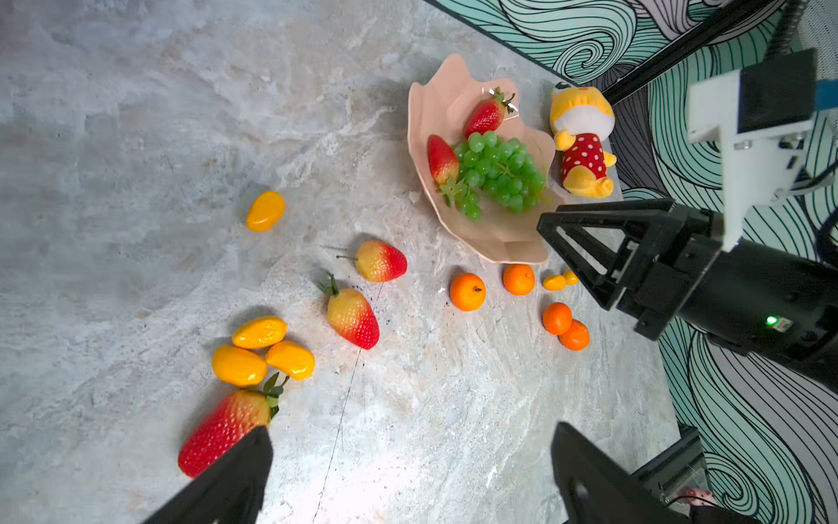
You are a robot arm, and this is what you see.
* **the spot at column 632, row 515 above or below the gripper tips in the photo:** below
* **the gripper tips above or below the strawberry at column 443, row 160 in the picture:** below
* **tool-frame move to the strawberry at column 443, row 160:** right by 4.1 cm, up by 3.9 cm, forward by 30.1 cm
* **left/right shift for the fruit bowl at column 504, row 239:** right by 12.6 cm
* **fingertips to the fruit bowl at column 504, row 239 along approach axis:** 30.2 cm
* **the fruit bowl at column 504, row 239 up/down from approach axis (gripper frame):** down by 5.4 cm
